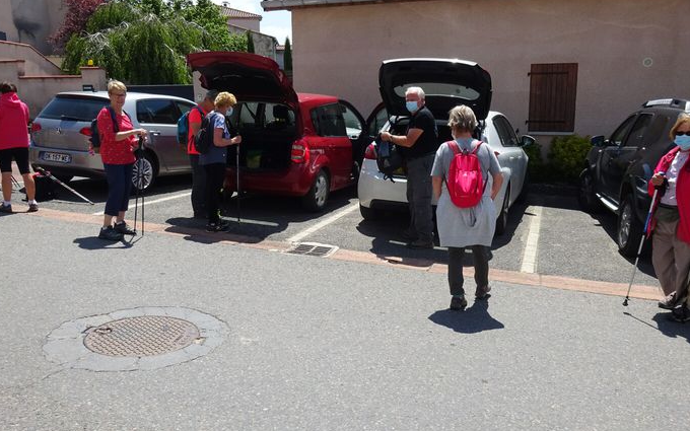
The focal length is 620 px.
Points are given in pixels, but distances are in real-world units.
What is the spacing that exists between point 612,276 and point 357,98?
25.9 ft

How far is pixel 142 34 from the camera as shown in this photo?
24139 mm

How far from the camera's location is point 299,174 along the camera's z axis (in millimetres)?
8284

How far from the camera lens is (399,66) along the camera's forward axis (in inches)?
301

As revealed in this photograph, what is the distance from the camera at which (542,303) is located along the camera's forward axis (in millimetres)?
5394

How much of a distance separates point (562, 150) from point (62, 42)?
31.5 m

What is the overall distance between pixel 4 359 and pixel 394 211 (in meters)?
5.23

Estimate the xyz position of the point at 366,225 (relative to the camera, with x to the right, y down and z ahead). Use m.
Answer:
(0.29, 0.13, 8.23)

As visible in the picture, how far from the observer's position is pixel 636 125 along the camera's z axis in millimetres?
7865

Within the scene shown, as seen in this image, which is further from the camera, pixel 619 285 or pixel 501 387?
pixel 619 285

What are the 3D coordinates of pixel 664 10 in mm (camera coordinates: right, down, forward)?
(5671, -3642, 10911)

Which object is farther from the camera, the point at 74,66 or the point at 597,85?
the point at 74,66

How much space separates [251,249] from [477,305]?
275 cm

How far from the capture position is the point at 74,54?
2584 cm

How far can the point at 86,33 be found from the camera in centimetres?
2864

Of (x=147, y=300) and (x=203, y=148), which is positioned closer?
(x=147, y=300)

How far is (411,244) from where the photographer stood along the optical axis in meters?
7.17

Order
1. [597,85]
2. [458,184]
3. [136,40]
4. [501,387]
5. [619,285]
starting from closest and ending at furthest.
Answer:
[501,387]
[458,184]
[619,285]
[597,85]
[136,40]

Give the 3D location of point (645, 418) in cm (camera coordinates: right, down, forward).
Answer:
(170, 114, 348)

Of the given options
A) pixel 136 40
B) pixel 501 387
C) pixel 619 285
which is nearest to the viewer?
pixel 501 387

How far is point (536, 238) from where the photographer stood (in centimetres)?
778

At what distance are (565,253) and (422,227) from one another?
1.70 m

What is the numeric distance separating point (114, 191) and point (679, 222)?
226 inches
